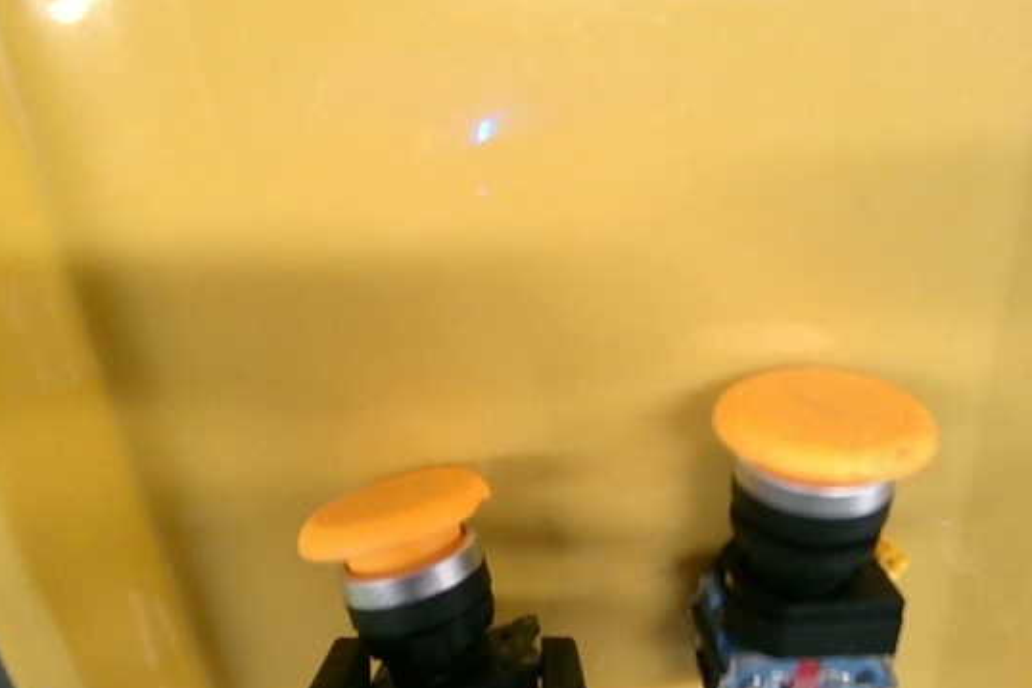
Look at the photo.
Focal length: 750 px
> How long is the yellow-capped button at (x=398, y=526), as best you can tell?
around 0.038 m
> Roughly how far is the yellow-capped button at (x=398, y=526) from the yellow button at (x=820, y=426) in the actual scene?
around 0.081 m
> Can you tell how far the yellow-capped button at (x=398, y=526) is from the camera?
around 0.142 m
